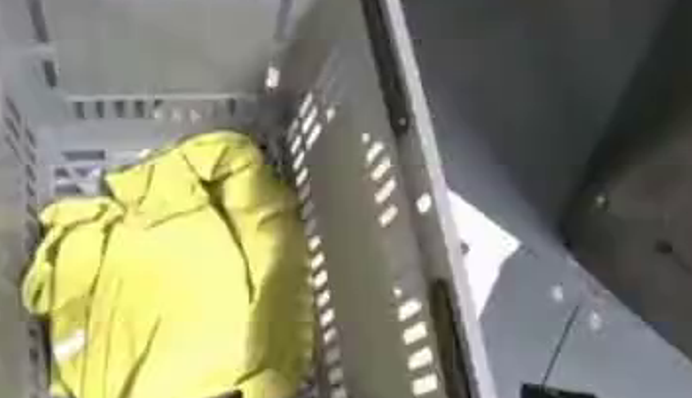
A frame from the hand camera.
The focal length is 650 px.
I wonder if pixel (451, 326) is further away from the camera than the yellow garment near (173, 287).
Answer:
No.
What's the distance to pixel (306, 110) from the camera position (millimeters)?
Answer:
597 mm.
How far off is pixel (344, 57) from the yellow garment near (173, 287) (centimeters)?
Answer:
22.8 cm.
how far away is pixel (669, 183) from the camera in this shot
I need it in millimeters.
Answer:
576 mm.
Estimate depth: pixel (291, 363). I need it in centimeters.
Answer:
54.7 cm.
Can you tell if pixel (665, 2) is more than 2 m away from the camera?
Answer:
No.
